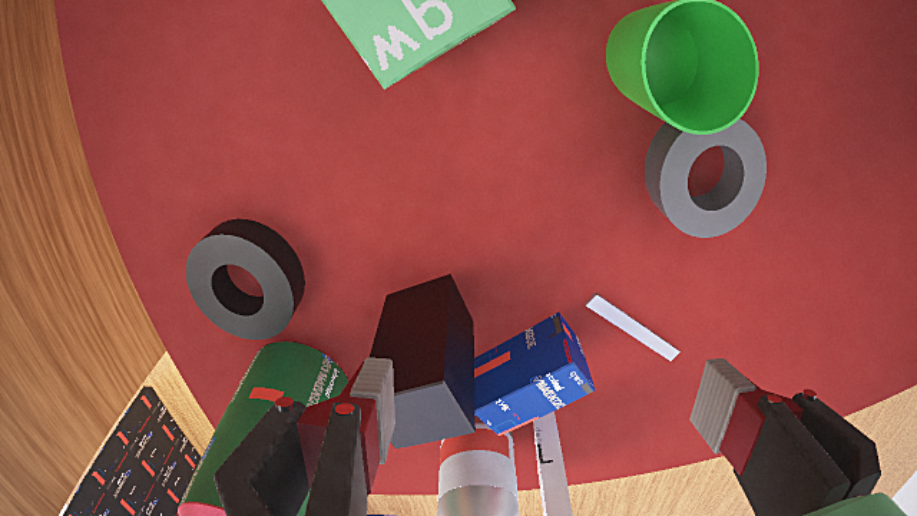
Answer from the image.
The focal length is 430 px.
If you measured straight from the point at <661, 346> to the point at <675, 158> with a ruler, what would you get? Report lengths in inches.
4.8 inches
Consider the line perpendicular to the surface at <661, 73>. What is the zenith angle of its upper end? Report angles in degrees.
0°
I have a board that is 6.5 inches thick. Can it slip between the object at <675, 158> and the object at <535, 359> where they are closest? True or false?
false
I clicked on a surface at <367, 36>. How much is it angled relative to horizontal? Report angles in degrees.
0°
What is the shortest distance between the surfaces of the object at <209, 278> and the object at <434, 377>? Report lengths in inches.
1.8 inches
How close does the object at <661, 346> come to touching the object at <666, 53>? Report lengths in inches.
3.9 inches
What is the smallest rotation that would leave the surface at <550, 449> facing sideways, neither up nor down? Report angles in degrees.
0°
